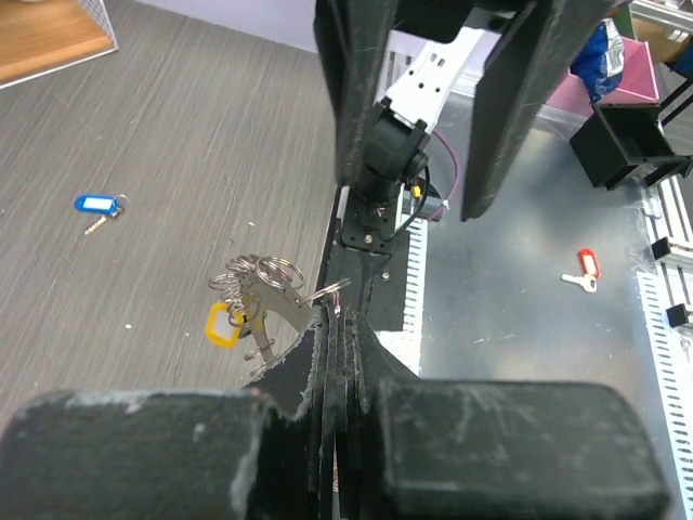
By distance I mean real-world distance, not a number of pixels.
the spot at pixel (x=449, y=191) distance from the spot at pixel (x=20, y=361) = 56.1 centimetres
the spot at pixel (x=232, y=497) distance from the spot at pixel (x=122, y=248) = 52.7 centimetres
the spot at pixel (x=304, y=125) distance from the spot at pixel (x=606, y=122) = 47.2 centimetres
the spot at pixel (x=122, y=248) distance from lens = 49.0 centimetres
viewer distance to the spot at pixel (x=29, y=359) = 42.0 centimetres
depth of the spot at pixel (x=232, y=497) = 2.9 centimetres
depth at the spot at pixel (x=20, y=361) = 41.7 centimetres
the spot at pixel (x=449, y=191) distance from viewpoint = 63.1 centimetres
